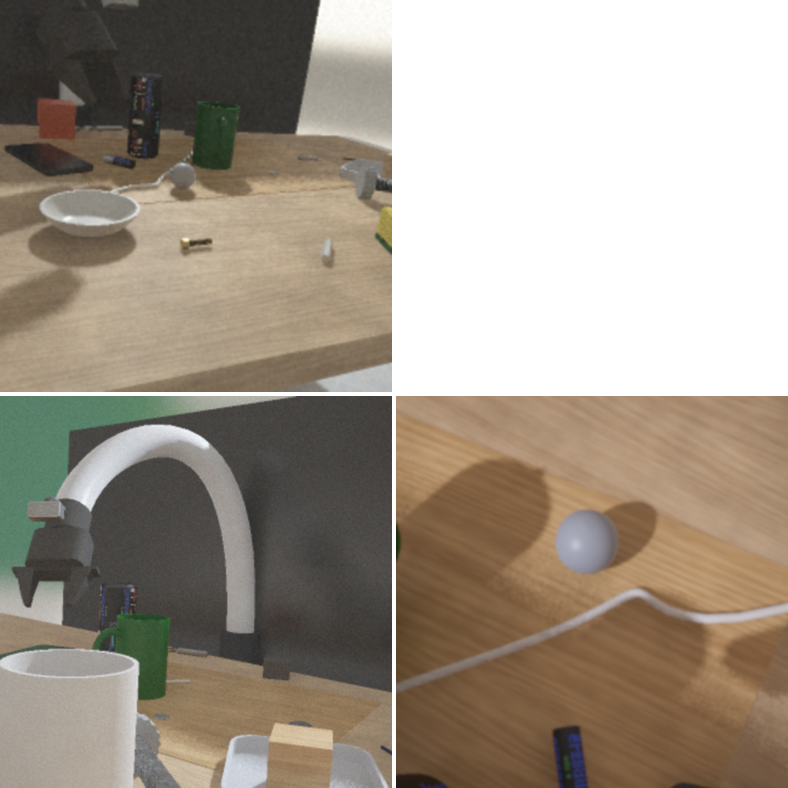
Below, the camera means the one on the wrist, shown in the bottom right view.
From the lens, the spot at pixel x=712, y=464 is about 26.6 cm away.
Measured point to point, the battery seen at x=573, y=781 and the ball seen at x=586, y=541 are 11.9 cm apart.
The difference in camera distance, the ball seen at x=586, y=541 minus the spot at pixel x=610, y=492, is -5.1 cm.
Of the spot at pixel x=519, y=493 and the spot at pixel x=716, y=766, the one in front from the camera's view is the spot at pixel x=716, y=766.
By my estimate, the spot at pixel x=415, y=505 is 26.6 cm from the camera.
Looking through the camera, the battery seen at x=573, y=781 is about 18.3 cm away.
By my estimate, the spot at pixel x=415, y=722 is 21.2 cm from the camera.
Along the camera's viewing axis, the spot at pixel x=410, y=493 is 27.0 cm out.
